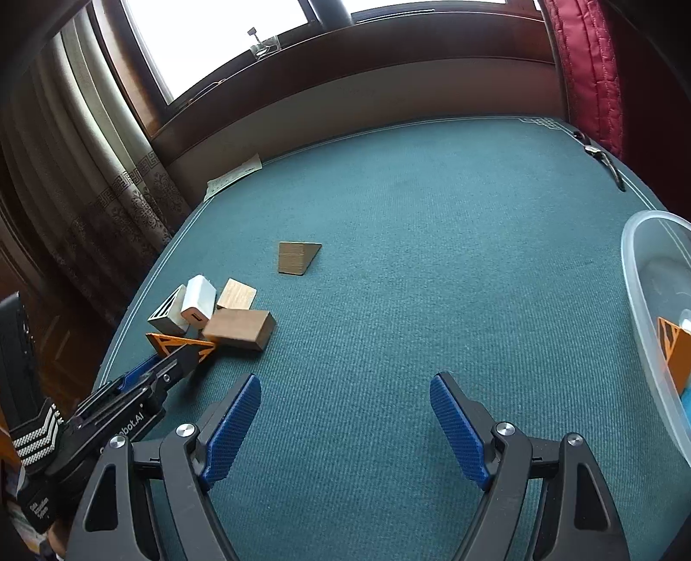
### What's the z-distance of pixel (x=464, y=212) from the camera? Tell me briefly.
Looks like 0.210 metres.

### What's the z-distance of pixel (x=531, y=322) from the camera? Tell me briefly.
Looks like 0.133 metres.

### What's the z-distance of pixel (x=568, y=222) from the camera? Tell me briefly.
Looks like 0.164 metres.

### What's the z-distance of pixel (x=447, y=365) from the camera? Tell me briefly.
Looks like 0.138 metres.

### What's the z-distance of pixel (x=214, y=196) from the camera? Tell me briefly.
Looks like 0.475 metres.

